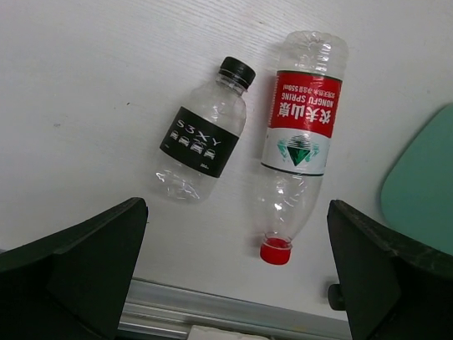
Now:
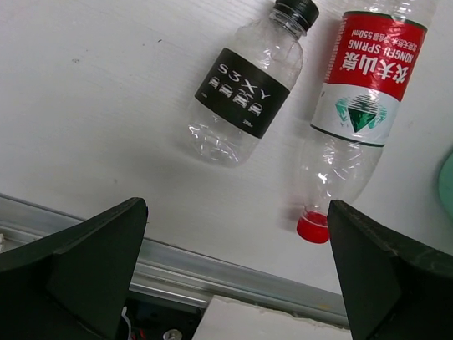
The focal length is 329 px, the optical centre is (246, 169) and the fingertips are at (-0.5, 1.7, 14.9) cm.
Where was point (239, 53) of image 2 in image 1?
[192, 111]
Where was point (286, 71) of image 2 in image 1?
[232, 121]
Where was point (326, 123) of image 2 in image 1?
[272, 160]
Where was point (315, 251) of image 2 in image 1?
[280, 272]
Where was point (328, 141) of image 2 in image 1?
[278, 175]
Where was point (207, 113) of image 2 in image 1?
[170, 160]
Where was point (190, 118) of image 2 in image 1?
[157, 165]
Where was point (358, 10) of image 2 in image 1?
[286, 69]
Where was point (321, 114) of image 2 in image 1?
[267, 153]
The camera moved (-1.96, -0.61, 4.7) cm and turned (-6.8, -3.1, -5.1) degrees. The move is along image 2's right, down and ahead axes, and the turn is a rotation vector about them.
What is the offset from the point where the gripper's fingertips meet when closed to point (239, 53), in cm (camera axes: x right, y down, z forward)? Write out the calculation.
Same point in image 1: (192, 111)
Lens distortion: small
Corrected for the turn = (192, 111) rotated by (6.8, 3.1, 5.1) degrees = (216, 66)
Shift in x = 216 - 239 = -23 px
Pixels from centre = 216 - 246 = -30 px
Depth = (focal length * move right - pixels from centre * move ahead) / shift = (329 * (-1.96) - (-30) * 4.7) / (-23) = (-644.84 - (-141)) / (-23) = -503.84 / (-23) = 21.9 cm
Right of the camera = (x - centre x) * depth / focal length = (239 - 246) * 21.9 / 329 = -0.5 cm
Down from the camera = (y - centre y) * depth / focal length = (53 - 169) * 21.9 / 329 = -7.7 cm
Offset = (right, down, depth) - fingertips = (-0.5, -7.7, 21.9) - (-0.5, 1.7, 14.9) = (0.0, -9.4, 7.0) cm
Between the fingers? no
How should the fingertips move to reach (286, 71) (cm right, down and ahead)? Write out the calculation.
Same point in image 1: (232, 121)
Lens distortion: small
Corrected for the turn = (232, 121) rotated by (6.8, 3.1, 5.1) degrees = (256, 80)
Shift in x = 256 - 286 = -30 px
Pixels from centre = 256 - 246 = 10 px
Depth = (focal length * move right - pixels from centre * move ahead) / shift = (329 * (-1.96) - 10 * 4.7) / (-30) = (-644.84 - 47) / (-30) = -691.84 / (-30) = 23.1 cm
Right of the camera = (x - centre x) * depth / focal length = (286 - 246) * 23.1 / 329 = 2.8 cm
Down from the camera = (y - centre y) * depth / focal length = (71 - 169) * 23.1 / 329 = -6.9 cm
Offset = (right, down, depth) - fingertips = (2.8, -6.9, 23.1) - (-0.5, 1.7, 14.9) = (3.3, -8.6, 8.2) cm
Between the fingers? no
